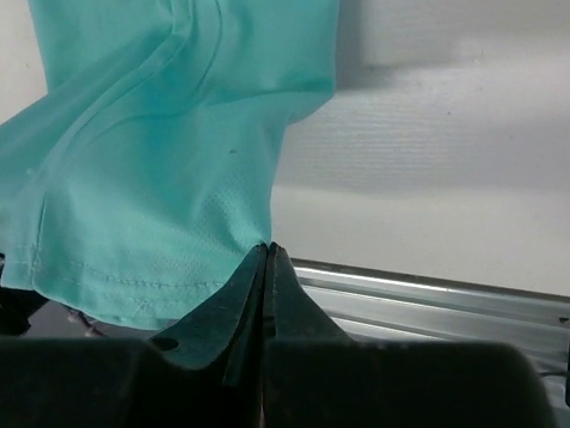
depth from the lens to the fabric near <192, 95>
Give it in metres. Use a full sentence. The distance from the camera to the fabric near <192, 95> is 0.257 m.
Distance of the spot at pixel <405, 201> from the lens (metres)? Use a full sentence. In camera coordinates, the spot at pixel <405, 201> has a depth of 0.274 m.
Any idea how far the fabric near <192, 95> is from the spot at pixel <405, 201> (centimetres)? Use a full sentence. The estimated distance from the spot at pixel <405, 201> to the fabric near <192, 95> is 13.5 cm.
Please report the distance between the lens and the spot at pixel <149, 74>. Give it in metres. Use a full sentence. The distance from the camera to the spot at pixel <149, 74> is 0.259 m.
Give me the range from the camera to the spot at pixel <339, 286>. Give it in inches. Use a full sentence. From where the picture was taken, the spot at pixel <339, 286> is about 13.4 in away.
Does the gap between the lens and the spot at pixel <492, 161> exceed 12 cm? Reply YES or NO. YES.
